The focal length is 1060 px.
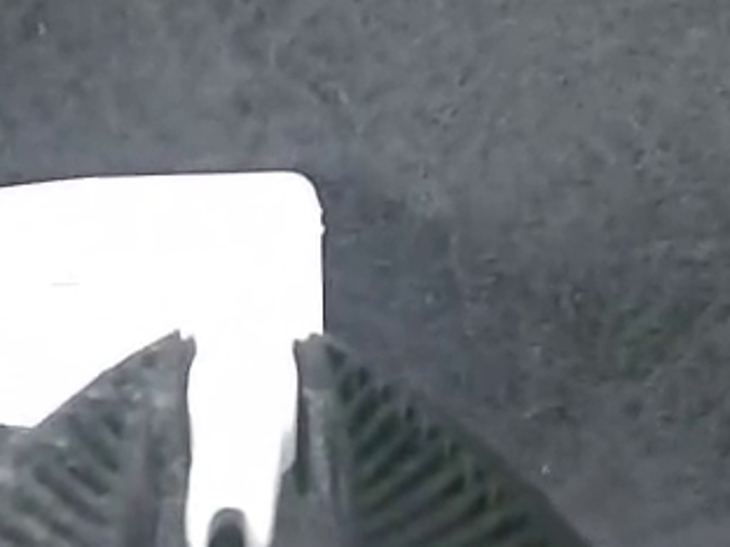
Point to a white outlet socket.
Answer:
[118,288]

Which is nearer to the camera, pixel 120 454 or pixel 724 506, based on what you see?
pixel 120 454

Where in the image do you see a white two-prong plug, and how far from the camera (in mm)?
[246, 438], 124 mm

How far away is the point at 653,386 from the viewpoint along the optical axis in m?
0.16

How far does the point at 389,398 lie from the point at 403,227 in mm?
34

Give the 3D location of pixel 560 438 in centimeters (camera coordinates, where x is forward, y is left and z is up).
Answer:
(16.2, -2.9, -2.5)

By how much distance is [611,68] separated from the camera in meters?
0.14

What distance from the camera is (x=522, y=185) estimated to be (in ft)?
0.48

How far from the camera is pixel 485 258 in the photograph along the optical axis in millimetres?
151

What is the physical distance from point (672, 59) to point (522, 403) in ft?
0.17

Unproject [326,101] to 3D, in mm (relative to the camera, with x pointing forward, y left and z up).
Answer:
(141, 5, 23)

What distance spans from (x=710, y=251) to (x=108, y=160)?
0.278 ft

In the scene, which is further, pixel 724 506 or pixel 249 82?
pixel 724 506

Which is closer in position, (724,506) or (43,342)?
(43,342)

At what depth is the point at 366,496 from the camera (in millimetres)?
106

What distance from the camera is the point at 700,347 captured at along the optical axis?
6.21 inches

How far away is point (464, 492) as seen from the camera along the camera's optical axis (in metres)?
0.10

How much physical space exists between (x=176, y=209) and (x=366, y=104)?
2.9cm

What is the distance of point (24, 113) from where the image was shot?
14.0 cm
